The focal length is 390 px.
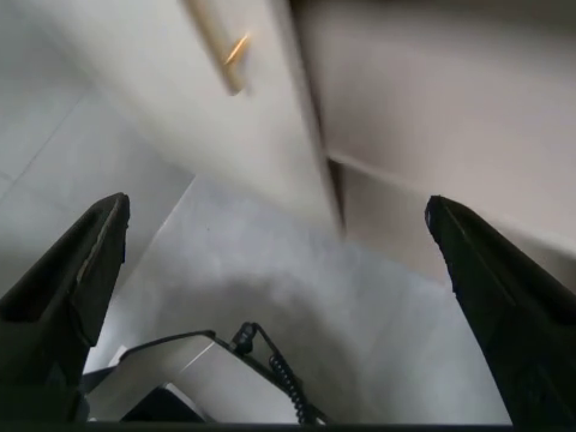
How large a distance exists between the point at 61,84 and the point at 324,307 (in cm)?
63.1

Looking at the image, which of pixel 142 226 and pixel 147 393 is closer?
pixel 147 393

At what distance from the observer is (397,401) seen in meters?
0.726

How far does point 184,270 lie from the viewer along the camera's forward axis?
90.7 centimetres

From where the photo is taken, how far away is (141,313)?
2.952ft

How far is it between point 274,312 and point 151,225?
37.0 cm

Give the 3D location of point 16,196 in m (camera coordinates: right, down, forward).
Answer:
(-0.459, -0.034, 0.616)

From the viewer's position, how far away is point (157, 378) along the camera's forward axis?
2.285 ft

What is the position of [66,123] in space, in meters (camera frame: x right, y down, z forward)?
(-0.381, -0.161, 0.636)

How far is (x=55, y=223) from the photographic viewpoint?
0.703 meters

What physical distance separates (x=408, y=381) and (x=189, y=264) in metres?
0.519

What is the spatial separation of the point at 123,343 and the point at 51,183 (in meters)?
0.429

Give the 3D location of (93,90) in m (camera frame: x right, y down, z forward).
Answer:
(-0.341, -0.220, 0.651)

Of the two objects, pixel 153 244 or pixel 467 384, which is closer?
pixel 467 384

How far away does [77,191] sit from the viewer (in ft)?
2.337

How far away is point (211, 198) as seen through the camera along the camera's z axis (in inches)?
37.28

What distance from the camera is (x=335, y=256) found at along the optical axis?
0.835 m

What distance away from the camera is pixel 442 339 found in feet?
2.403

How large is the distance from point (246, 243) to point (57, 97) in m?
0.476

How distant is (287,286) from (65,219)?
468mm

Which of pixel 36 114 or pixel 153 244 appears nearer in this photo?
pixel 36 114
